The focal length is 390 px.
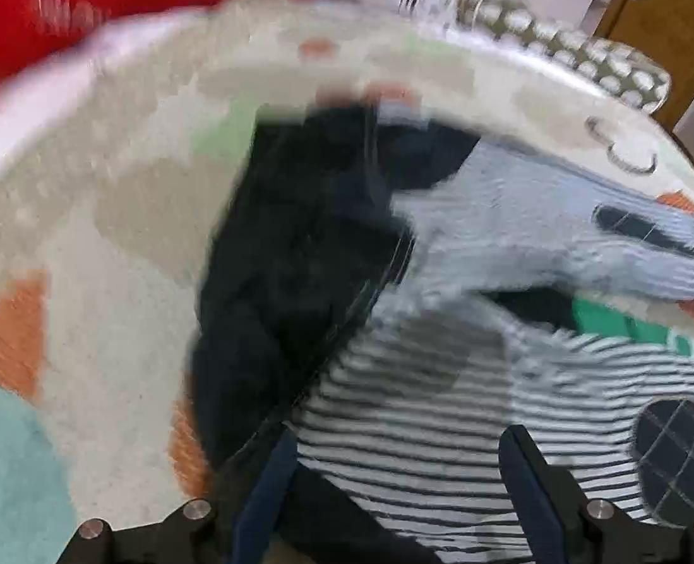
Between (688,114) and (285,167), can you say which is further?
(688,114)

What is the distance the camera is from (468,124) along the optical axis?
1.019 feet

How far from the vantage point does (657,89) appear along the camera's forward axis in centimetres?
47.6

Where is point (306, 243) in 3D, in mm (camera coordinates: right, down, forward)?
(-17, -16, 162)

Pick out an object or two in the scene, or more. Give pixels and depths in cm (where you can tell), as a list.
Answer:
- pants [463,410]: 14.7 cm
- patterned quilt [52,258]

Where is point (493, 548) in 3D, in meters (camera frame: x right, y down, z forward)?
(0.049, 0.093, 0.106)

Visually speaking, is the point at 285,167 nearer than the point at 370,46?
Yes

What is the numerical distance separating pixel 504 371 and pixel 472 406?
2.4cm

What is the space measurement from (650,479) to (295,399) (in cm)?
17.6

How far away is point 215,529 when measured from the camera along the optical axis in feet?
0.219

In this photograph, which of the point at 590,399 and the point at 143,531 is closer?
the point at 143,531

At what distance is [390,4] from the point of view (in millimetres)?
508

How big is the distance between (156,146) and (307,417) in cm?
22.1

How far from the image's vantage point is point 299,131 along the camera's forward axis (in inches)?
7.91

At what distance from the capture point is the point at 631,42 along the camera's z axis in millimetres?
1730

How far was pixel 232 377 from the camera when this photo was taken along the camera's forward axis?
0.124 m

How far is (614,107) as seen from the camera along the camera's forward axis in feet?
1.565

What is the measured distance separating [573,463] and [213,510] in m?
0.150
